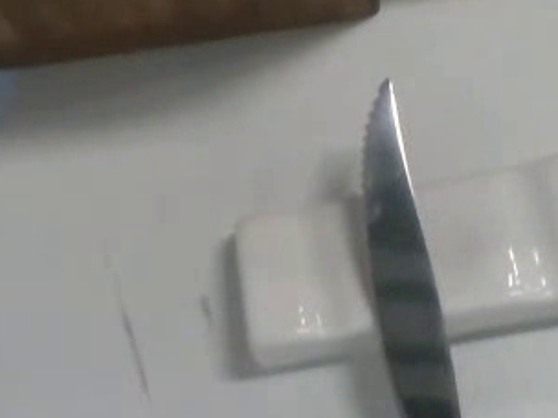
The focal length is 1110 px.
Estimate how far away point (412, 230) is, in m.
0.301
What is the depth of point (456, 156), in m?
0.328
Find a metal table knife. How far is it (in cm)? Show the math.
Location: (413, 338)
Opposite edges: (389, 371), (450, 358)
Apparent size = sqrt((450 - 389)**2 + (371 - 358)**2) = 62 px
Real size ~ 1.7 cm
Depth = focal length * real size / apparent size = 1110 * 1.7 / 62 = 30.4 cm
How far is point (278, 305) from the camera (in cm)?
30.7
